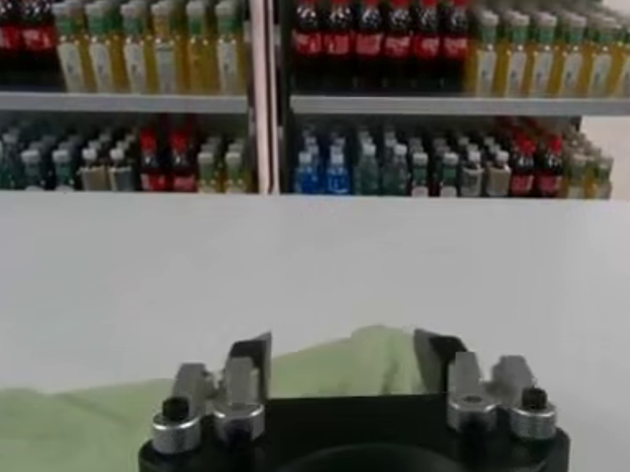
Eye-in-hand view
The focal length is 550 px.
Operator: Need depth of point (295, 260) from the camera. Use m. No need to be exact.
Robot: approximately 0.47 m
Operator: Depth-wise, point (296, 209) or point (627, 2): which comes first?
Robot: point (296, 209)
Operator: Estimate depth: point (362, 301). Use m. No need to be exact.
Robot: approximately 0.41 m
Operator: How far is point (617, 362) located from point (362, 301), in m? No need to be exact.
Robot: approximately 0.18 m
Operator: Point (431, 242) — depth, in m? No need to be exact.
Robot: approximately 0.50 m
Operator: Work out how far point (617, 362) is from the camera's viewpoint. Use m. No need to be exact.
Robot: approximately 0.34 m
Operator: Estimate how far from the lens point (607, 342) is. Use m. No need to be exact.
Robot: approximately 0.36 m
